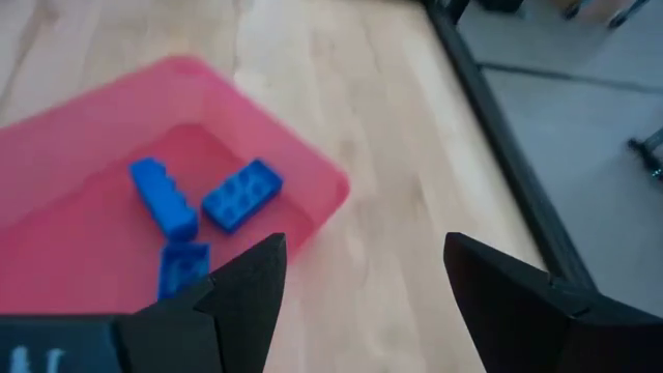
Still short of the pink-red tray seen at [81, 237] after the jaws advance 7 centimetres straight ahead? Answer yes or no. yes
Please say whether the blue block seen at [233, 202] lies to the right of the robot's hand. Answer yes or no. no
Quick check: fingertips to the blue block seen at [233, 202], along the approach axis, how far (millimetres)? 148 millimetres
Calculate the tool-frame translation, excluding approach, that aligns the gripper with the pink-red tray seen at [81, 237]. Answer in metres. 0.194 metres left; 0.062 metres down
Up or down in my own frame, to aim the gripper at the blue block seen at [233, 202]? down
